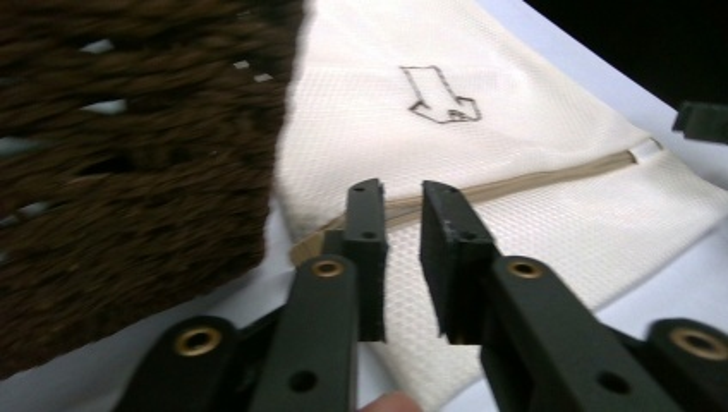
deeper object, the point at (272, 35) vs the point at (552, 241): The point at (552, 241)
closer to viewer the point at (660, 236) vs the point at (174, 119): The point at (174, 119)
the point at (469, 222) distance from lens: 8.5 centimetres
